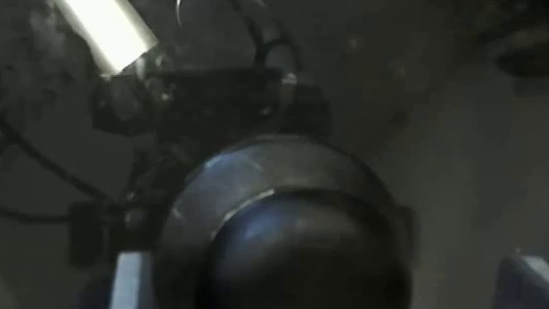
Give the depth of the spot at (329, 293) relative to the camera. Use centimeters. Round it. -> 15cm
How far back from the spot at (297, 258) is the spot at (91, 12) along the optical axis (centimeters)? Round it. -> 3cm
Need depth of the spot at (284, 308) from the camera. Use centimeters. Round it. -> 15cm
